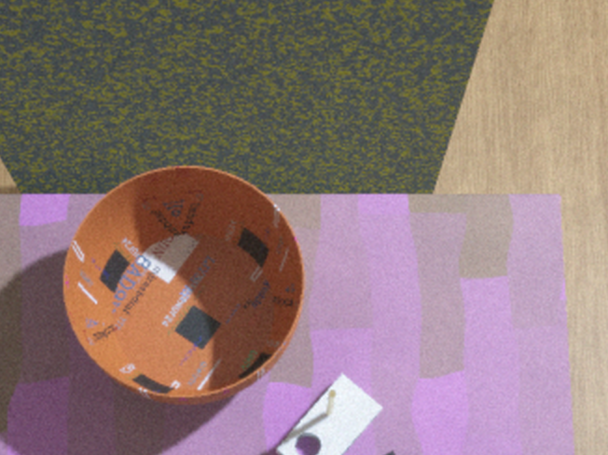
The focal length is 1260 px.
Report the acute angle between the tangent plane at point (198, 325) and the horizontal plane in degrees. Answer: 0
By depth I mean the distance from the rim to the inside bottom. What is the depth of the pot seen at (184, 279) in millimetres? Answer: 83
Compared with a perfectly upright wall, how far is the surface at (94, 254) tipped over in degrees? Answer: 13
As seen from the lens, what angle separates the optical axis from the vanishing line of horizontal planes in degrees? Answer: 71
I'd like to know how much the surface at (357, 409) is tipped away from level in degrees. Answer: 0
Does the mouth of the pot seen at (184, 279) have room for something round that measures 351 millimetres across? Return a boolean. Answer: False
